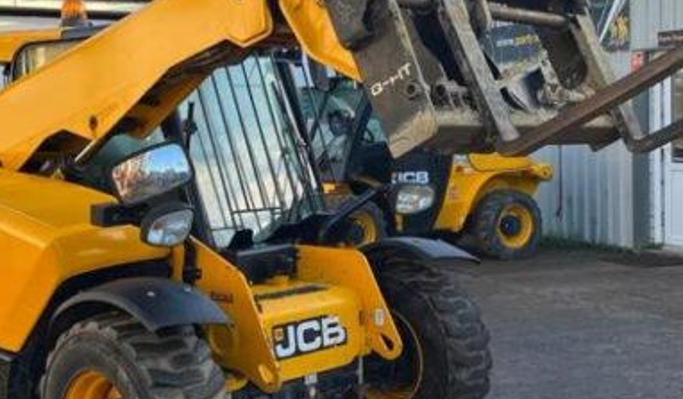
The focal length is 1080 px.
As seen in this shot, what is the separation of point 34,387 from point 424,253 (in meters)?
1.93

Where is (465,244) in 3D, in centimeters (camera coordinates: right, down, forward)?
(142, 51, 1251)

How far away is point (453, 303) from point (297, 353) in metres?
1.05

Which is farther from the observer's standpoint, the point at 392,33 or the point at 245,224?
the point at 245,224

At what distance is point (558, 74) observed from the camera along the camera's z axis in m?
4.44

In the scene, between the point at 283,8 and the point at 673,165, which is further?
the point at 673,165

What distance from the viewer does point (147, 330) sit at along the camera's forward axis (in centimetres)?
407

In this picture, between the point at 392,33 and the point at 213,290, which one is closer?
the point at 392,33

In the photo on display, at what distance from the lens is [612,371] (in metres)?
7.12

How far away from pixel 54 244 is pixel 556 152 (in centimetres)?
1108

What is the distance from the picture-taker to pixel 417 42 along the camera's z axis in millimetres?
3718

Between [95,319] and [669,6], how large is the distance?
31.9 ft

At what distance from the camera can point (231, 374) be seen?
4.52m

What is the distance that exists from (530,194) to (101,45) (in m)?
8.85

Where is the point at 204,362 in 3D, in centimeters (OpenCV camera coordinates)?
(-51, 61, 407)

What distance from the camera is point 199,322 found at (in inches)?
157

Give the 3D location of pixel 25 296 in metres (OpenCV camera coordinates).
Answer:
(-1.27, 0.39, 4.34)

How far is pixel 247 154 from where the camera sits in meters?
5.20

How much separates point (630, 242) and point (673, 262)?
976 mm

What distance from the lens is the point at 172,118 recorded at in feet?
16.2

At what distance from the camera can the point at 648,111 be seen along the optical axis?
12.8 m

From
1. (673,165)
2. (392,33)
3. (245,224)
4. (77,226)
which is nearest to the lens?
(392,33)

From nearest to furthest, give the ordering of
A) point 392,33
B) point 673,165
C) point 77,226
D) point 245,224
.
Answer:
point 392,33, point 77,226, point 245,224, point 673,165
